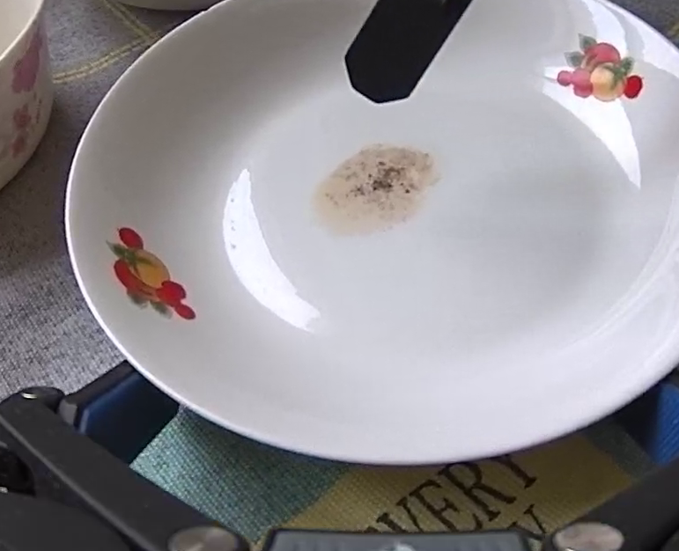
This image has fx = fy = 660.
### Which lies at a shorter distance from the camera: the spot at (283, 403) or the spot at (592, 69)?
[a] the spot at (283, 403) [b] the spot at (592, 69)
[a] the spot at (283, 403)

### How far is the spot at (592, 69) from the spot at (337, 354)?
[a] 122 mm [b] 190 mm [c] 295 mm [d] 79 mm
[a] 122 mm

### The spot at (283, 403) is how far from the spot at (520, 246)?
[a] 80 mm [b] 40 mm
[a] 80 mm

### Guess how far the spot at (520, 246) is from the lens.
[a] 171 mm [b] 346 mm [c] 702 mm [d] 84 mm
[a] 171 mm

### From the camera's point of view, is the spot at (494, 416) more than 70 mm away?
[a] No [b] Yes
[b] Yes

### Say how far the spot at (198, 90) is from the spot at (494, 416).
[a] 64 mm [b] 30 mm [c] 14 mm [d] 135 mm
[d] 135 mm

